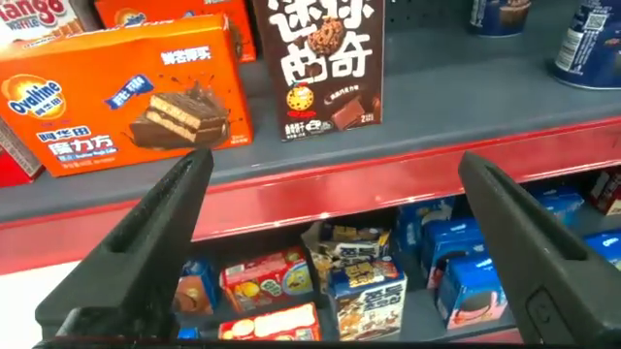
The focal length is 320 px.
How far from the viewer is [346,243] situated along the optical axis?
0.523 meters

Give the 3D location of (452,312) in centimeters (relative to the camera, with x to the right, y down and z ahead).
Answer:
(23.2, 22.1, 52.3)

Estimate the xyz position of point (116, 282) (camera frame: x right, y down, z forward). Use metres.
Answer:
(-0.043, 0.023, 0.069)

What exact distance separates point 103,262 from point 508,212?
10.9 centimetres

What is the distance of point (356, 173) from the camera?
254mm

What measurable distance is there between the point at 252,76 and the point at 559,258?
38.0 centimetres

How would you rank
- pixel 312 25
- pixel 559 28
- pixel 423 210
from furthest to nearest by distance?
pixel 423 210 > pixel 559 28 > pixel 312 25

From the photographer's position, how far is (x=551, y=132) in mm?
260

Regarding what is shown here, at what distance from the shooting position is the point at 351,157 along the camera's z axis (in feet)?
0.856

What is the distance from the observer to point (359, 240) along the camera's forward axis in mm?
526

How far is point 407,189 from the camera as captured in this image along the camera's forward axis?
262 mm

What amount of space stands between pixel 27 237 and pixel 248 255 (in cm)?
40.3

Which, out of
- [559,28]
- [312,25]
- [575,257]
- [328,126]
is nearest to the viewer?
[575,257]

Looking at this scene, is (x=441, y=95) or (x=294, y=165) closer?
(x=294, y=165)

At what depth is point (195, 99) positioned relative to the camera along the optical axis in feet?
0.812

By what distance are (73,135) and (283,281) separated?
1.409 ft

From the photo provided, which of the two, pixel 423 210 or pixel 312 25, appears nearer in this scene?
pixel 312 25

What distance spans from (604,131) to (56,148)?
454 mm

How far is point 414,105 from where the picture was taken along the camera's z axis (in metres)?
0.310

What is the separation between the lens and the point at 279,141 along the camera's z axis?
11.15 inches

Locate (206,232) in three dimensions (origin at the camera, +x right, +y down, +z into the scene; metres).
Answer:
(-0.084, 0.043, 0.254)

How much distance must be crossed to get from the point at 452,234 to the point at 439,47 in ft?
1.035

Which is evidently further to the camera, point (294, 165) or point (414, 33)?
point (414, 33)
